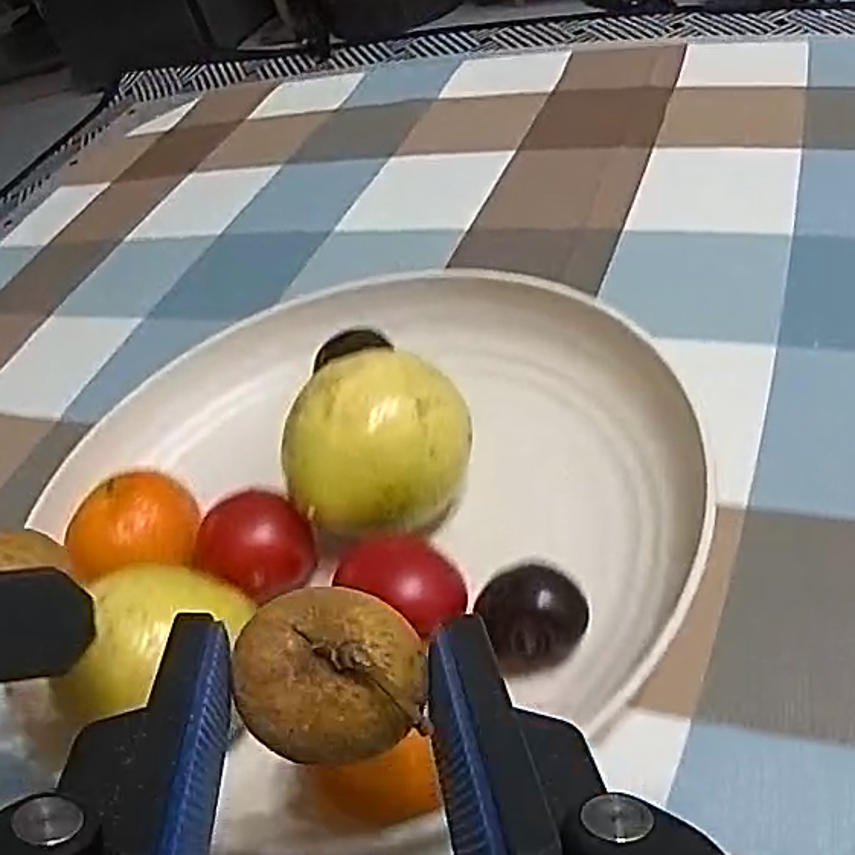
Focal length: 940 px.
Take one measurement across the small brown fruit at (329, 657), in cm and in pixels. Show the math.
Physical size ≈ 2.5 cm
Endpoints: (329, 587), (329, 764)
Size in pixels = 764 - 587 = 177 px
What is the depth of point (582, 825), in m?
0.07
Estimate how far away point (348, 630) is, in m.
0.12
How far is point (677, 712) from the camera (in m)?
0.19
